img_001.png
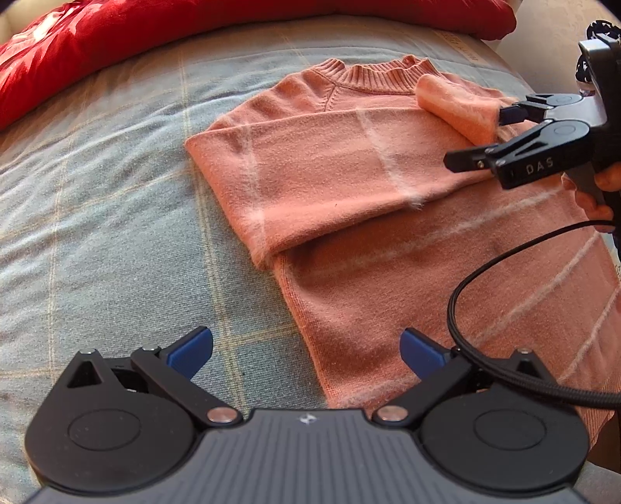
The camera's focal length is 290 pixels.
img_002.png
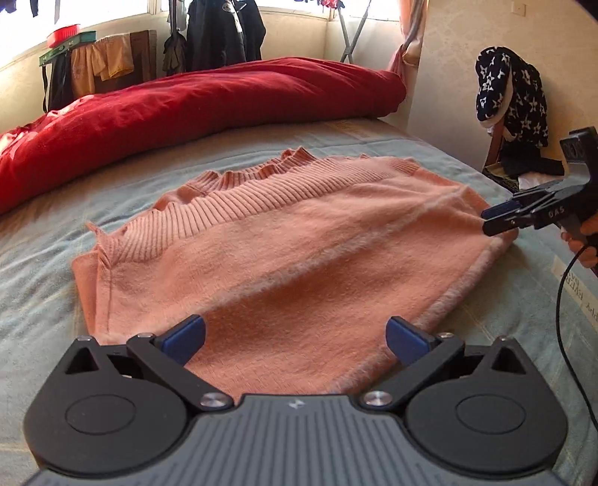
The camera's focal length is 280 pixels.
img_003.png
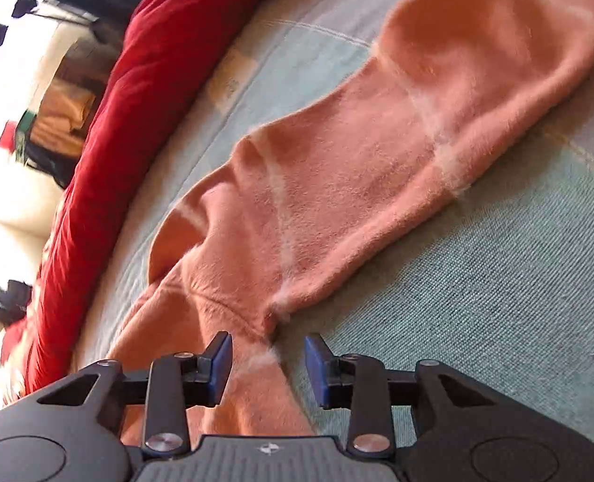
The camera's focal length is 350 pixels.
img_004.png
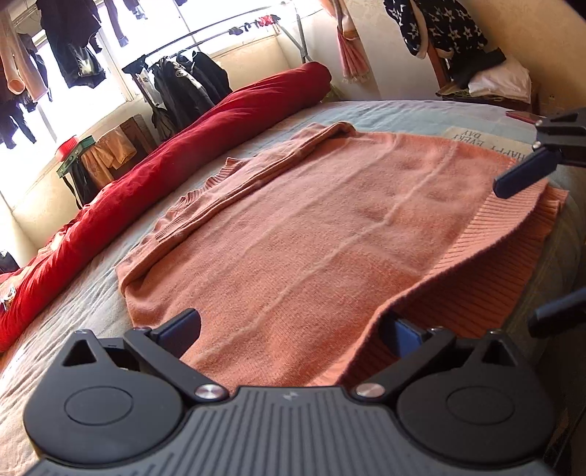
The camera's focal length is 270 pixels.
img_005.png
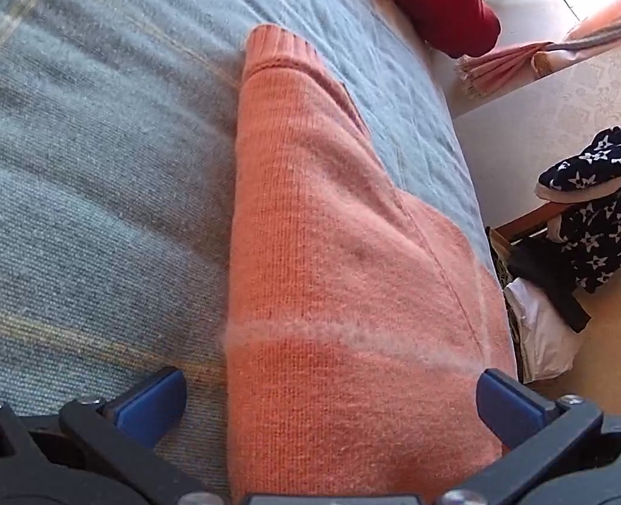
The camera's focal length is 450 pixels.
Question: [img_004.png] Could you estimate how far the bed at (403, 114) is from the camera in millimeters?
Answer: about 472 mm

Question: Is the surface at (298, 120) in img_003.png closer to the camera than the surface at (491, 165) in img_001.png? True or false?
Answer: false

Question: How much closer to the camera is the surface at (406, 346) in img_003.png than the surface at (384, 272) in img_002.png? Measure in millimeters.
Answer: 73 mm

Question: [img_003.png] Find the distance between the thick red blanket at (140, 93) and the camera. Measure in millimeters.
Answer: about 386 mm

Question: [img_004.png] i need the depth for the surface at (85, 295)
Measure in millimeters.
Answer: about 460 mm

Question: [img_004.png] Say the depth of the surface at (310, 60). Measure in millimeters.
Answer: about 2012 mm

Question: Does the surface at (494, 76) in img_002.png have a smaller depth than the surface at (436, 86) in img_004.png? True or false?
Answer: true

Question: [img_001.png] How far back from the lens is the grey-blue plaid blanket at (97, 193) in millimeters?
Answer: about 221 mm

